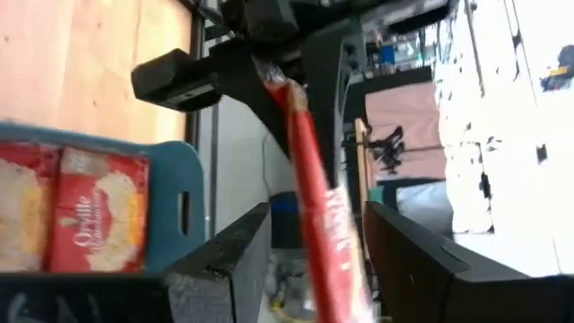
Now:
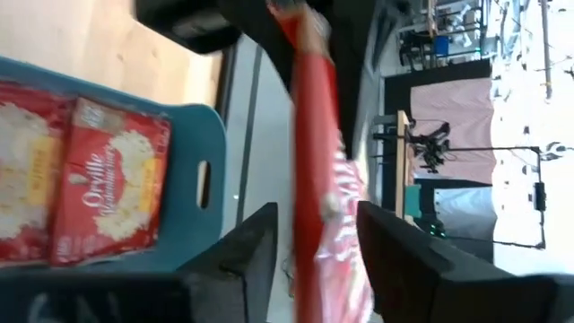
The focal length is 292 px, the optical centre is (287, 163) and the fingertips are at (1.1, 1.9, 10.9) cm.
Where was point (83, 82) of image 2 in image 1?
[69, 133]
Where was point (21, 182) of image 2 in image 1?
[15, 231]
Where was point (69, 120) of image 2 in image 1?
[57, 169]
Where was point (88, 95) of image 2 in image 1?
[74, 144]
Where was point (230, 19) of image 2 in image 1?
[219, 89]
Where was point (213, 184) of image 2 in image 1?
[192, 211]
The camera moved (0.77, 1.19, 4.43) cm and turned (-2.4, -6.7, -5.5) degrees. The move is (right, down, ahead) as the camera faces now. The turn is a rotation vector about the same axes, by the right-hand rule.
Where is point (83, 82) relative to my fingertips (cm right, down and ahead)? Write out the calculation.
In image 1: (69, 133)
Lens distortion: small
Corrected for the turn = (69, 133) rotated by (2.4, 6.7, 5.5) degrees = (121, 105)
Disparity in x = 121 - 83 = 38 px
Pixels from centre = 121 - 287 = -166 px
Depth = (focal length · move right - pixels from centre · move ahead) / disparity = (292 · 0.77 - (-166) · 4.43) / 38 = (224.84 - (-735.38)) / 38 = 960.22 / 38 = 25.3 cm
Right of the camera ≈ -17.9 cm
Down from the camera ≈ -7.1 cm
From the fingertips = (right, down, depth) - fingertips = (-17.9, -7.1, 25.3) - (1.1, 1.9, 10.9) = (-19.0, -9.0, 14.4) cm
Between the fingers? no
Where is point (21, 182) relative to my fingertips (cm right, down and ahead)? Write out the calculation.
In image 1: (15, 231)
Lens distortion: small
Corrected for the turn = (15, 231) rotated by (2.4, 6.7, 5.5) degrees = (70, 190)
Disparity in x = 70 - 21 = 49 px
Pixels from centre = 70 - 287 = -217 px
Depth = (focal length · move right - pixels from centre · move ahead) / disparity = (292 · 0.77 - (-217) · 4.43) / 49 = (224.84 - (-961.31)) / 49 = 1186.15 / 49 = 24.2 cm
Right of the camera ≈ -22.3 cm
Down from the camera ≈ 1.6 cm
From the fingertips = (right, down, depth) - fingertips = (-22.3, 1.6, 24.2) - (1.1, 1.9, 10.9) = (-23.4, -0.3, 13.3) cm
Between the fingers? no
